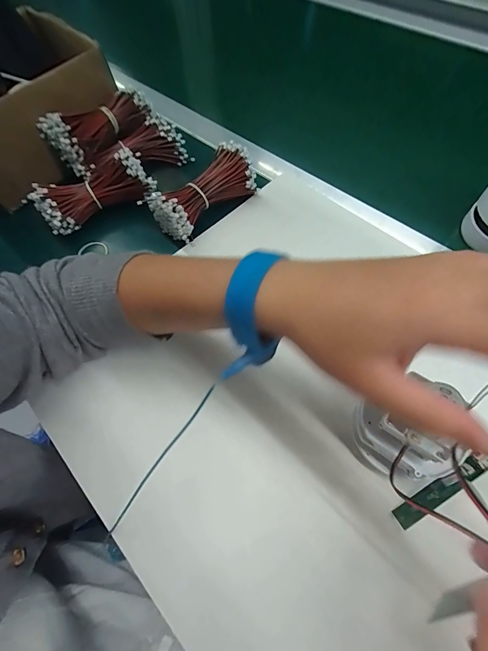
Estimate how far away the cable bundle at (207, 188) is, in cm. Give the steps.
Opposite edges: (159, 226), (250, 163)
True size ≈ 12.6 cm
Apparent size = sqrt((250 - 159)^2 + (226 - 163)^2) = 111 px
Focal length ≈ 320 px
Depth = focal length * true size / apparent size = 320 * 12.6 / 111 = 36.3 cm
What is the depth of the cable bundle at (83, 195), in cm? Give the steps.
Opposite edges: (40, 215), (142, 166)
True size ≈ 13.2 cm
Apparent size = sqrt((142 - 40)^2 + (215 - 166)^2) = 113 px
Depth = focal length * true size / apparent size = 320 * 13.2 / 113 = 37.4 cm
